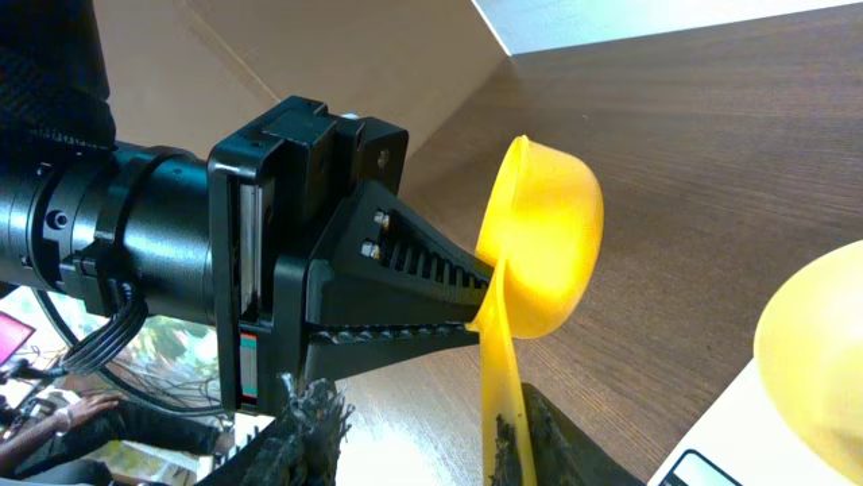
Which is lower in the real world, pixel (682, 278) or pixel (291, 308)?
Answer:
pixel (682, 278)
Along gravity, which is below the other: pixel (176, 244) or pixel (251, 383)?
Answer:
pixel (251, 383)
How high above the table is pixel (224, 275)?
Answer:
26.3 centimetres
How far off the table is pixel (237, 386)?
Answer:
23.0 centimetres
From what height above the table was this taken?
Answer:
29.2 centimetres
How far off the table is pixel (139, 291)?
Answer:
27.3 centimetres
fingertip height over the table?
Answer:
22.5 centimetres
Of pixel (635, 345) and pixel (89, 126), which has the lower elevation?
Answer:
pixel (635, 345)
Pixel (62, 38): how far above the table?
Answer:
33.2 centimetres
